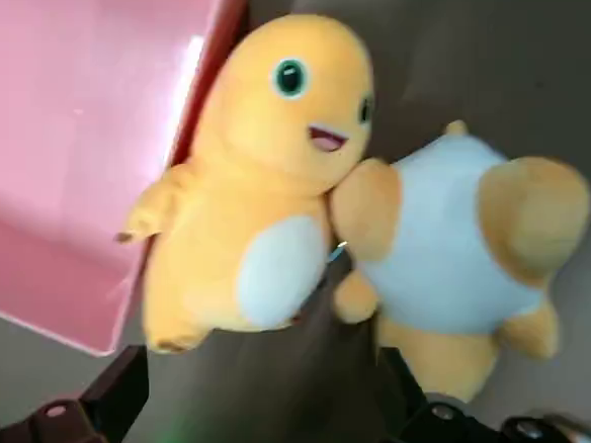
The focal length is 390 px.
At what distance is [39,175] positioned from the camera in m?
0.374

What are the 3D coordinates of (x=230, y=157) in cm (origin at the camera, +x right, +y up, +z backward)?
(-4.0, 4.0, -24.2)

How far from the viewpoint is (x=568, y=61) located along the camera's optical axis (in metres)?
0.300

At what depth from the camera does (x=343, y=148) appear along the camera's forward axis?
9.70 inches

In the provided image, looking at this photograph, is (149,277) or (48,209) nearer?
(149,277)

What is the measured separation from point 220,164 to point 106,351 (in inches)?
8.13

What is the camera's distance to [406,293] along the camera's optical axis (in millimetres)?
277

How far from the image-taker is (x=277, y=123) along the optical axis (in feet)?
0.730

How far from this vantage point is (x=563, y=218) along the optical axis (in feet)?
0.693

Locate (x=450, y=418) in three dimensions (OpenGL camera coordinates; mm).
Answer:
(37, -47, -93)

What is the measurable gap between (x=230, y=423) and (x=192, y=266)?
333 millimetres

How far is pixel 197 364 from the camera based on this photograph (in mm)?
457

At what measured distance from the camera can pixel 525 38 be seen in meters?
0.297

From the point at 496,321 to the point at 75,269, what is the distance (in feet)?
1.245

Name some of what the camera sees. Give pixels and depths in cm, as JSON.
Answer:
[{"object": "white belly", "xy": [282, 273], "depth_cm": 26.0}, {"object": "brown-and-white plush doll", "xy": [456, 252], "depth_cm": 25.0}]

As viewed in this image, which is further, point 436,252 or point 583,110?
point 583,110

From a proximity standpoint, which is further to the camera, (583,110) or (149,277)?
(583,110)

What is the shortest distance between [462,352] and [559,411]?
26.6cm
